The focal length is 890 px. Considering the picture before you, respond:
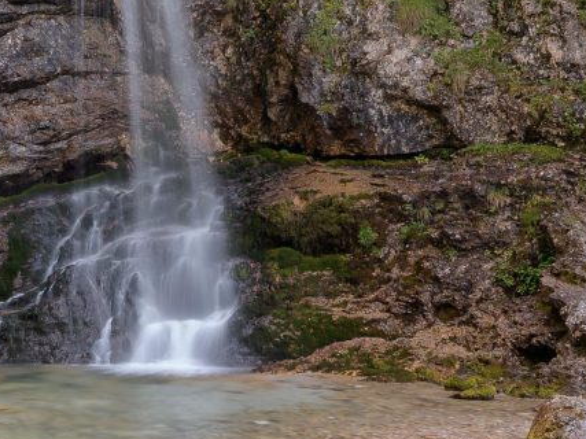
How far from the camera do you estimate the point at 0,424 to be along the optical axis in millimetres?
9105

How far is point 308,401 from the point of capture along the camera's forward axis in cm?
1081

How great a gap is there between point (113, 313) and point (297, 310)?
301 cm

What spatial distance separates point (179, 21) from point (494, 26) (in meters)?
6.14

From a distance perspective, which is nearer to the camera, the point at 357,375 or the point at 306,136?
the point at 357,375

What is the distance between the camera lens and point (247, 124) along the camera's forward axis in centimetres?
1712

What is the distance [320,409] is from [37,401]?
331cm

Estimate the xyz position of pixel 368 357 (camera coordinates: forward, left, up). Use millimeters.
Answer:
(13124, -1086, -1969)

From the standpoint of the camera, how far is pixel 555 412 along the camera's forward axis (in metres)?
8.30

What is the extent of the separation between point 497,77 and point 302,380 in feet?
20.9

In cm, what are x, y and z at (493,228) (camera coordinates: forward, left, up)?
(1399, -311, -12)

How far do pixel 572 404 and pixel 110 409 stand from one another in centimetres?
500

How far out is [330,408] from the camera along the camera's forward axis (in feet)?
34.0

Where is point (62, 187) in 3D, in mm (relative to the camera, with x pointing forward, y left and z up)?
(16424, 4241, 607)

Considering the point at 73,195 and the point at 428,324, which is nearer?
the point at 428,324

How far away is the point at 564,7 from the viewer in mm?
15204

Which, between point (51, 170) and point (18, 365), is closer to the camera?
point (18, 365)

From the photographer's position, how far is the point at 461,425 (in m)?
9.33

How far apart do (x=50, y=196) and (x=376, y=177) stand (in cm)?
589

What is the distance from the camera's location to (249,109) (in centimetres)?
1708

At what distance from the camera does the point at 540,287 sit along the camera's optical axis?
12904 millimetres
